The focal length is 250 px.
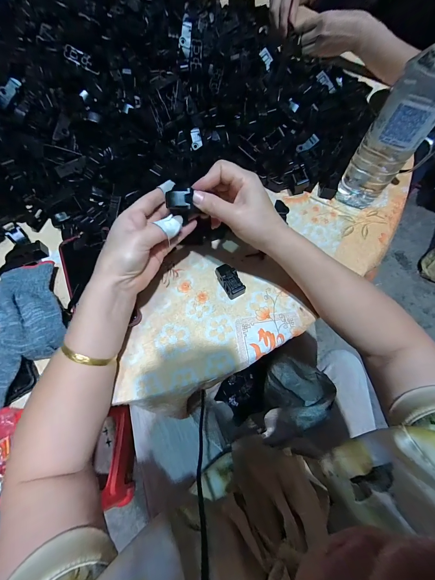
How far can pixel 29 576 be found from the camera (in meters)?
0.176

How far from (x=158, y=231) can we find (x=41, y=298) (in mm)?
179

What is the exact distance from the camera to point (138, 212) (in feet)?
0.890

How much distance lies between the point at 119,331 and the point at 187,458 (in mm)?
334

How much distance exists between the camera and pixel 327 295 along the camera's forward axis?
29.5cm

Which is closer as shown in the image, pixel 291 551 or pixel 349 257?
pixel 291 551

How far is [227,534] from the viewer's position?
23.9cm

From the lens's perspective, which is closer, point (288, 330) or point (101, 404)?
point (101, 404)

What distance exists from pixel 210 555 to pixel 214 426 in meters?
0.301

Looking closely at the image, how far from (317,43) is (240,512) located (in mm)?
829

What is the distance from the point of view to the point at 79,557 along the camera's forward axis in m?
0.184

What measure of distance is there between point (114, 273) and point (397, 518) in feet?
1.069

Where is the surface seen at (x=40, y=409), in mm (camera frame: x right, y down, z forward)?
(-165, 112, 234)

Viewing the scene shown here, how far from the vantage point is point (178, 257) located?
365 millimetres

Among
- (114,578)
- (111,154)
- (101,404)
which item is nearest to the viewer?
(114,578)

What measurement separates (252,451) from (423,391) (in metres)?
0.260

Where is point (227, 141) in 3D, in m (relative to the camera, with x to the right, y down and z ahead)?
(0.016, -0.234, 0.395)

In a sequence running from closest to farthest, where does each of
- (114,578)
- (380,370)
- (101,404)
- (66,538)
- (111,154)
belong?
1. (114,578)
2. (66,538)
3. (101,404)
4. (380,370)
5. (111,154)

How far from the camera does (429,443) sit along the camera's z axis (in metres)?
0.215

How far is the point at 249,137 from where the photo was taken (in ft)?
1.304

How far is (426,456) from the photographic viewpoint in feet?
0.688

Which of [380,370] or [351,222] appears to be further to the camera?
[351,222]

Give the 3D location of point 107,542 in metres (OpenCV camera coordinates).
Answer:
(-0.090, 0.206, 0.204)
